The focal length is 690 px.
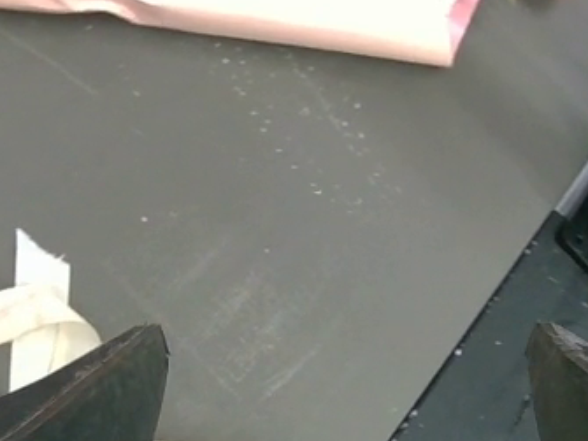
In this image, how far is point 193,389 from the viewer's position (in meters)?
0.37

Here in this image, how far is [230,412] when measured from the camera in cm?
37.0

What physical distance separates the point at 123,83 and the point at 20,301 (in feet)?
0.48

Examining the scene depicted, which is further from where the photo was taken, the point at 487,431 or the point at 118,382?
the point at 487,431

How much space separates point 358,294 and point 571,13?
35.5 cm

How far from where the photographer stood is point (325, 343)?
40.4cm

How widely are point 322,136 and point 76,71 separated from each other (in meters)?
0.15

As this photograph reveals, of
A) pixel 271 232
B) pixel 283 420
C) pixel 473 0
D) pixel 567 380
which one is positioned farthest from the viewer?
pixel 473 0

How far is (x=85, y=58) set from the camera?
40.7cm

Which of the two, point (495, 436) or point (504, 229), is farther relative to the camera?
point (504, 229)

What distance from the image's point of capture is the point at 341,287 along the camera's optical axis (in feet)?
1.38

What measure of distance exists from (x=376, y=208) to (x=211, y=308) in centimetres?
13.3

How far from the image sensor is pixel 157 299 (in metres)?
0.38

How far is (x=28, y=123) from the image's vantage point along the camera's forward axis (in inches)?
15.02

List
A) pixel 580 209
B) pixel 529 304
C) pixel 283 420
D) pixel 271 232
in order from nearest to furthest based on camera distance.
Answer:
pixel 283 420 < pixel 271 232 < pixel 529 304 < pixel 580 209

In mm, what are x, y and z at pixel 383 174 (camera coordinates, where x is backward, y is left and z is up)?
(-462, -61, 30)

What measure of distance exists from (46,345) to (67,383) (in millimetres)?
247

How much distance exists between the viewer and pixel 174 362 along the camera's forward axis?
14.48 inches

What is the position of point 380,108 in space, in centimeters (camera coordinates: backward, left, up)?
(-47.9, -6.0, 7.8)

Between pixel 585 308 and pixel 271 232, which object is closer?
pixel 271 232

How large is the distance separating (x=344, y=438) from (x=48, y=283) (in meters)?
0.18

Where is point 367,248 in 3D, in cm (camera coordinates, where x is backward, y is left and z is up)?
(-43.7, -4.8, -1.8)

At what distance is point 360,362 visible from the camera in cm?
40.9
